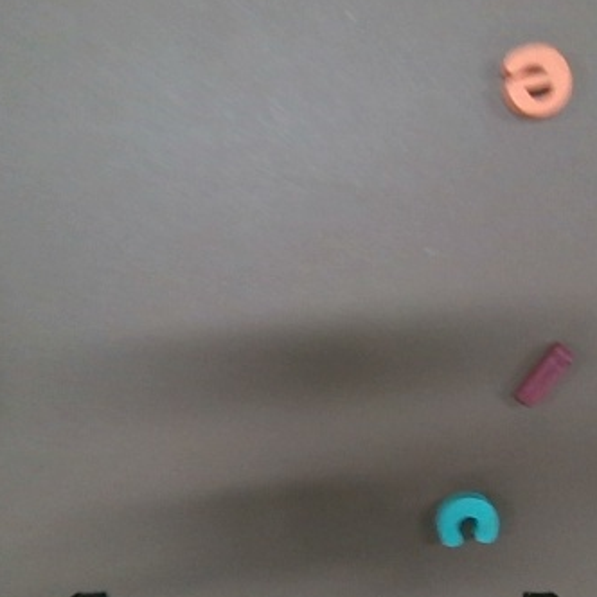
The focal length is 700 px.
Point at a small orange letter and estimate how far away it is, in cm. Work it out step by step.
Position in the image: (538, 74)
Edge pixels: (535, 43), (540, 117)
Span in pixels = √((540 − 535)² + (117 − 43)²) = 74 px
Physical span ≈ 2.7 cm
Distance = focal length × physical span / span in pixels = 700 × 2.7 / 74 = 25.5 cm
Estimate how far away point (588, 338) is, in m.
0.286
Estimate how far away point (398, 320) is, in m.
0.278
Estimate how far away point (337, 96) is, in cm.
26.2
